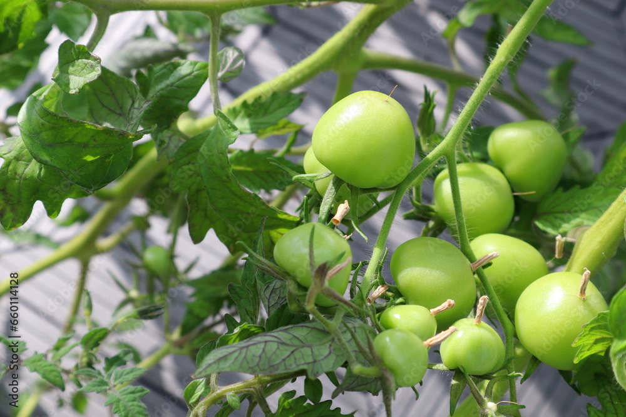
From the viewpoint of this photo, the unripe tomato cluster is fourteen inches away.
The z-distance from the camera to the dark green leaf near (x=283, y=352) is twelve inches.
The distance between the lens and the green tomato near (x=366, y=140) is fourteen inches.
